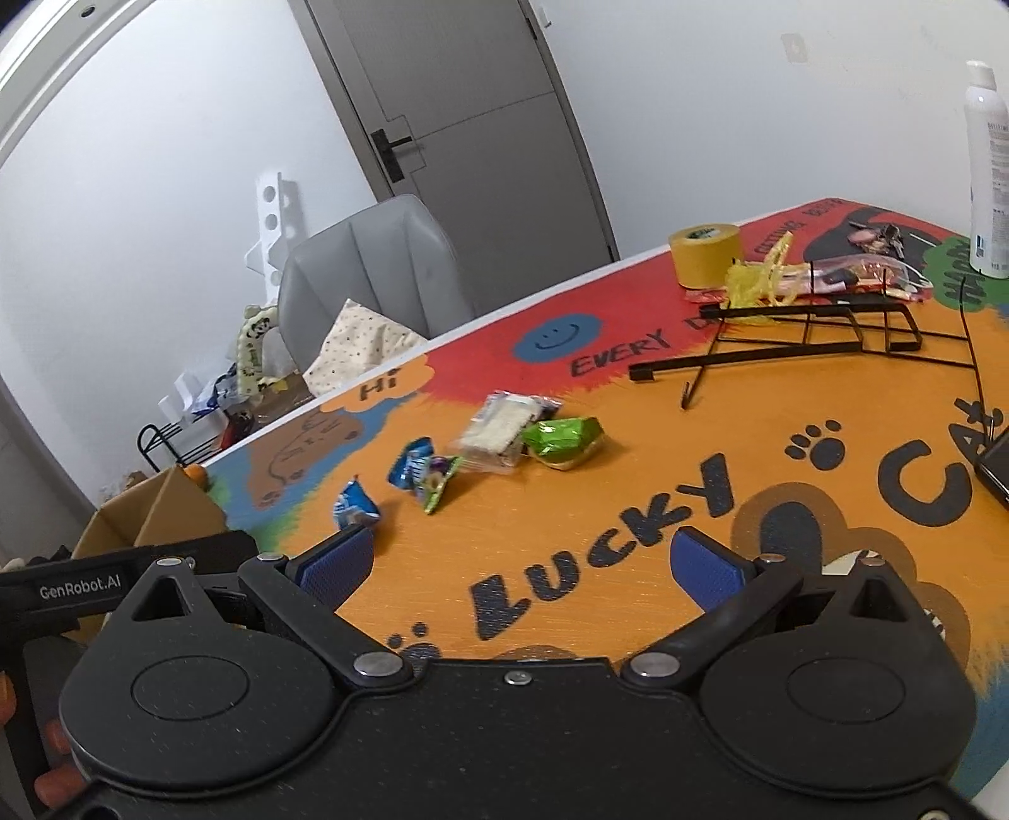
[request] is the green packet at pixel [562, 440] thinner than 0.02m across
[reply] No
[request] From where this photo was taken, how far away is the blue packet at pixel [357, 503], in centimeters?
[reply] 33.5cm
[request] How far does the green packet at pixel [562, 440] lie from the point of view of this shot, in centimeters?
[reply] 30.9cm
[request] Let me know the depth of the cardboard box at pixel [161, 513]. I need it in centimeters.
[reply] 30.1cm
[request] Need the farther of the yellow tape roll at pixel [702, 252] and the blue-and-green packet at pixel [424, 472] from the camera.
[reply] The yellow tape roll
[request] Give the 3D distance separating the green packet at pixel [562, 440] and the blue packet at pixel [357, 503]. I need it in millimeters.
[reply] 159mm
